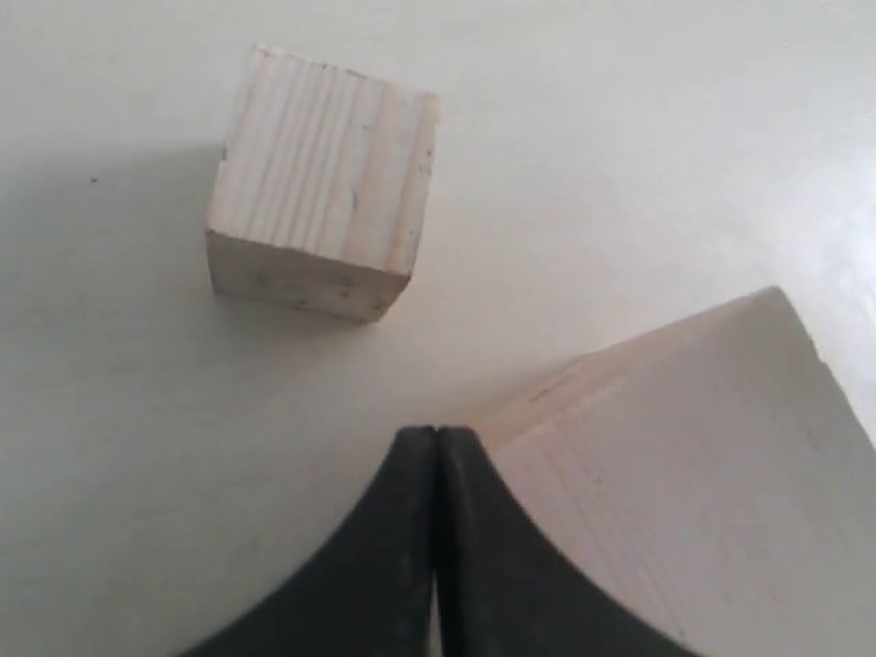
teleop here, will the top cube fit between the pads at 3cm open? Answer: nope
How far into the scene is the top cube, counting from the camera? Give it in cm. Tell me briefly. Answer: 15.7cm.
